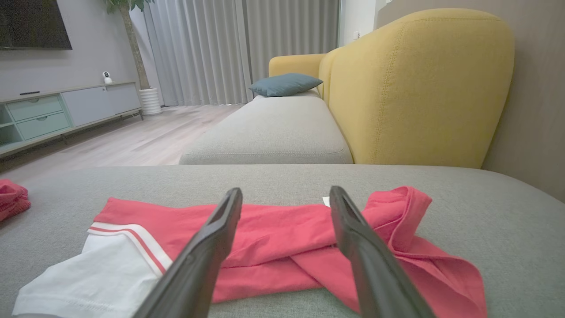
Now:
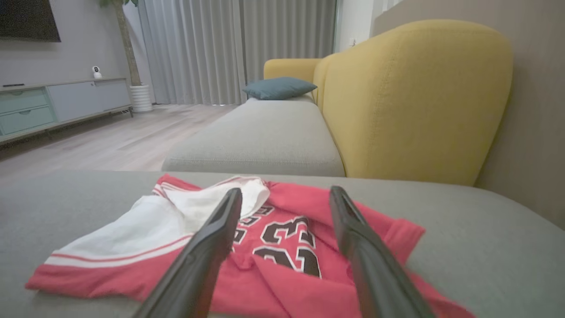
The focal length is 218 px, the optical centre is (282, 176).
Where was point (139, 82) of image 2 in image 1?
[148, 85]
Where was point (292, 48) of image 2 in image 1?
[296, 44]
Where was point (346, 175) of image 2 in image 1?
[354, 162]
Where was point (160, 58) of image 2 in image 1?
[166, 61]
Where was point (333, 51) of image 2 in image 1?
[337, 45]
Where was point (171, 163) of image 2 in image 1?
[187, 158]
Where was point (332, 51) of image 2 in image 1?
[336, 45]
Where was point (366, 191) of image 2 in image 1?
[374, 174]
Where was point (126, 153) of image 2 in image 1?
[140, 153]
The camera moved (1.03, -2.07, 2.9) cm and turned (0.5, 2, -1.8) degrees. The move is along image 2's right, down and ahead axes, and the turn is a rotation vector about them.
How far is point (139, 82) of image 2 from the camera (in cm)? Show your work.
Match in image 1: (148, 85)
Lens distortion: small
Corrected for the turn = (148, 85) rotated by (-0.5, -2, 1.8) degrees = (141, 81)
Parallax in x = 141 - 139 = 2 px, too small to triangulate
Depth by eye ≈ 303.9 cm
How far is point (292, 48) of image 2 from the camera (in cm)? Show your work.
Match in image 1: (296, 44)
Lens distortion: small
Corrected for the turn = (296, 44) rotated by (-0.5, -2, 1.8) degrees = (292, 47)
Parallax in y = 47 - 48 = -1 px, too small to triangulate
Depth by eye ≈ 328.2 cm
